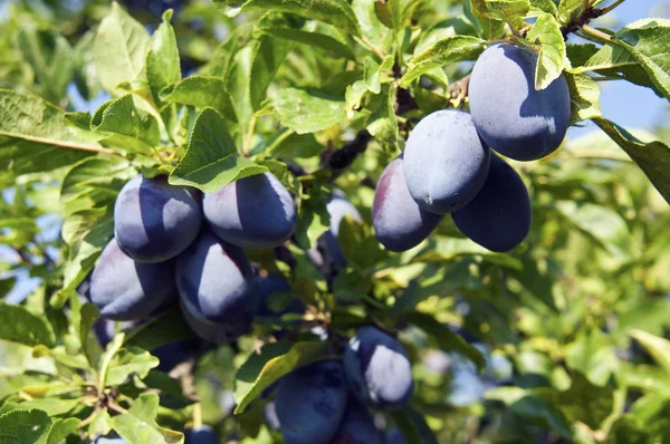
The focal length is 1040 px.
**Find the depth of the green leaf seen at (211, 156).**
39.4 cm

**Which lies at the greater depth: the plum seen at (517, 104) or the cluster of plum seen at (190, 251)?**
the cluster of plum

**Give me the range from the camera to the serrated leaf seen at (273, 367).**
42.4 cm

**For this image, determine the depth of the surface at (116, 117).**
39.8 cm

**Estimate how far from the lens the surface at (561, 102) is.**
36.1 cm

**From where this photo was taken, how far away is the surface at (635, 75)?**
38.3 cm

